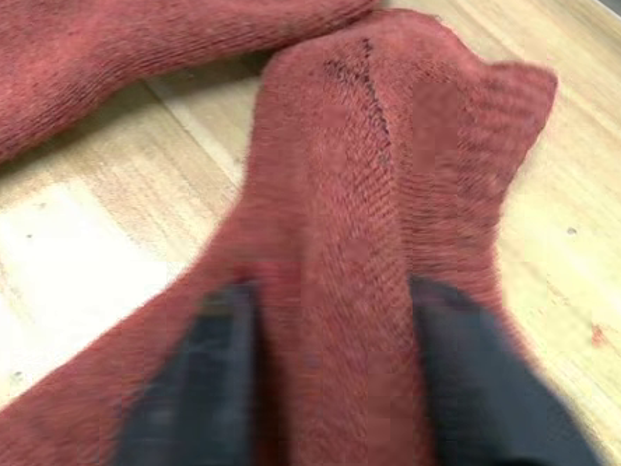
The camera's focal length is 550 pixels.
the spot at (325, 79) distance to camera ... 0.106 metres
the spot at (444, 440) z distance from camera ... 0.070 metres
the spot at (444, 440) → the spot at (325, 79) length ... 0.068 metres
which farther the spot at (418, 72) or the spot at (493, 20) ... the spot at (493, 20)
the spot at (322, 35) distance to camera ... 0.129 metres
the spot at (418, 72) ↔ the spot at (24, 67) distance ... 0.085 metres
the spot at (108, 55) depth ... 0.119 metres
